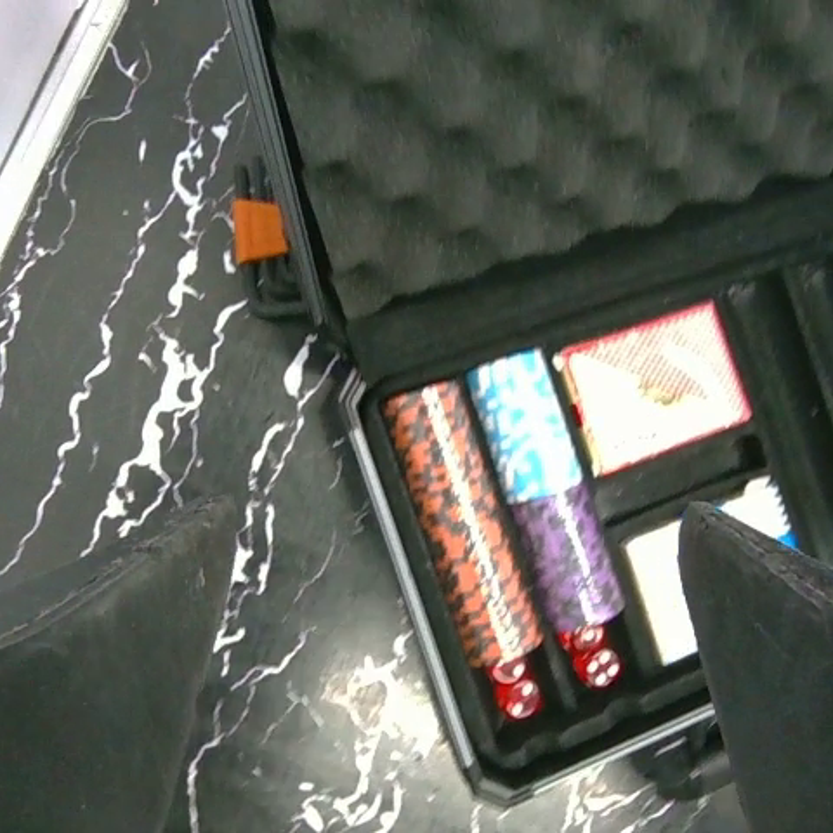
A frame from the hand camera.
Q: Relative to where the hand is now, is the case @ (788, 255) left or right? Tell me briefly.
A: Right.
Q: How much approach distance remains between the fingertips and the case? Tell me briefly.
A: Looks like 23.9cm.
